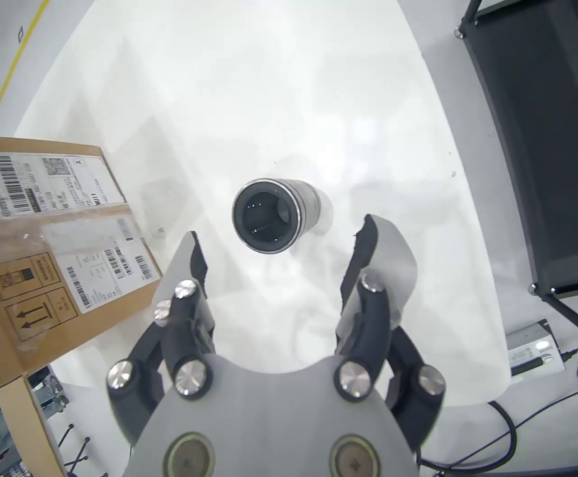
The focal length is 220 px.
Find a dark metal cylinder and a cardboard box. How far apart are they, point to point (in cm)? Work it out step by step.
Dark metal cylinder: pixel (273, 212), depth ≈ 18.5 cm
Cardboard box: pixel (79, 268), depth ≈ 21.6 cm
Gap across the image ≈ 21.1 cm
Depth gap = 21.6 − 18.5 = 3.1 cm
Straight-line distance = √(gap across the image² + depth gap²) = √(21.1² + 3.1²) = 21.3 cm
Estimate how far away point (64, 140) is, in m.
0.33
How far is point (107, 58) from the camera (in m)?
0.26
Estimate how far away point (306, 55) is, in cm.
17.5
